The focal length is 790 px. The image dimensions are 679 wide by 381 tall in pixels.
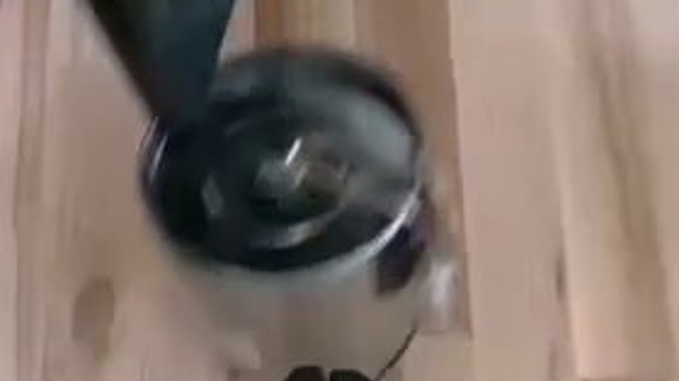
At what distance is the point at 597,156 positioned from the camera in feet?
1.197

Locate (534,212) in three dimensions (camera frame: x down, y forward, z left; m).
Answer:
(0.010, 0.351, -0.084)

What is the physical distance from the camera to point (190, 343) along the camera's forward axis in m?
0.305

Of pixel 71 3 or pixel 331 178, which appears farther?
pixel 71 3

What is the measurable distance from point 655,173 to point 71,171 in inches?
10.05

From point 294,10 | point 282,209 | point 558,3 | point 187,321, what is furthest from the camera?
point 558,3

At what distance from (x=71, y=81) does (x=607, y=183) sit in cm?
23.7

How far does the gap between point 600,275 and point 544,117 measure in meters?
0.074

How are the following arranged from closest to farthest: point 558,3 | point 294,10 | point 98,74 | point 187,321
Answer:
point 187,321, point 98,74, point 294,10, point 558,3

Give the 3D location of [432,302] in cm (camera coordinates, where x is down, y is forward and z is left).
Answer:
(4.7, 33.0, -3.8)

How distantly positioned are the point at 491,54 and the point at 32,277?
0.222 metres

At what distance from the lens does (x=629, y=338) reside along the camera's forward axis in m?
0.342

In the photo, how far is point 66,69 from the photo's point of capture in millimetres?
330

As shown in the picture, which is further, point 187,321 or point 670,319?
point 670,319

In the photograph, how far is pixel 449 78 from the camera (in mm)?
363

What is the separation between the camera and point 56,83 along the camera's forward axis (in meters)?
0.327

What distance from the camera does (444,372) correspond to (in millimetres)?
322

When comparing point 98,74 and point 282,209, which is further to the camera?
point 98,74

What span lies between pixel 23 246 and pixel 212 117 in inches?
5.20

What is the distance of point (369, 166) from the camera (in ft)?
0.690

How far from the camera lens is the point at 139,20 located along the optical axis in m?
0.190

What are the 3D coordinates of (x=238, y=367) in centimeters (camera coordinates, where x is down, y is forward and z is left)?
(7.0, 30.6, 4.0)

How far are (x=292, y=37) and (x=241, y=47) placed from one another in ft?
0.076
